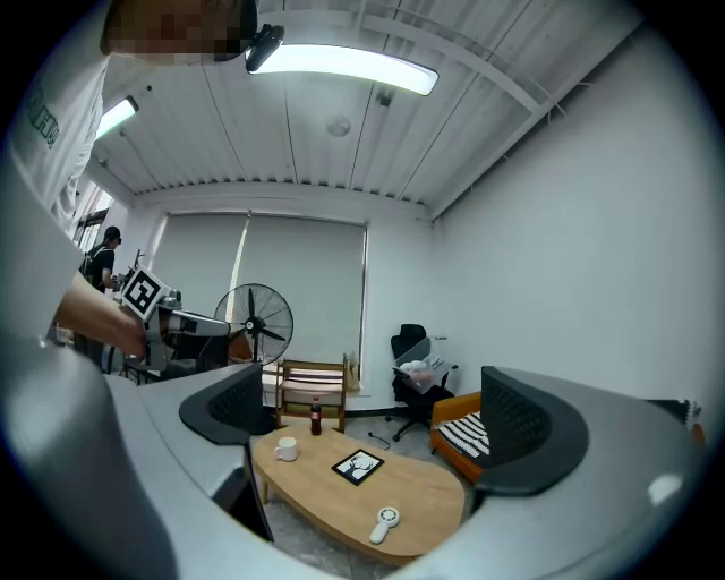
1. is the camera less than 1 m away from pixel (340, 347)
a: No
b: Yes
a
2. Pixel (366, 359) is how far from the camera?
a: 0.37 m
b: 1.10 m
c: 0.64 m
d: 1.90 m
d
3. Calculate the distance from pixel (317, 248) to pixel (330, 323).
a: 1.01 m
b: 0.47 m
a
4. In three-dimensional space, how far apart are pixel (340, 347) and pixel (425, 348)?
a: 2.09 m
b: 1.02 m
b
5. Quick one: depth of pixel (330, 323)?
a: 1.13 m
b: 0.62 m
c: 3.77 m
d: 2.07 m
d
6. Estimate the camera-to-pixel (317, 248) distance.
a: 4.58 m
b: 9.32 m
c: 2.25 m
c
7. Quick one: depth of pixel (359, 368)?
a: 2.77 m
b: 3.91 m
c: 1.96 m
c
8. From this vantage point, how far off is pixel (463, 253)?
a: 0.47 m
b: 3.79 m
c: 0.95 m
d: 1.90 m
d
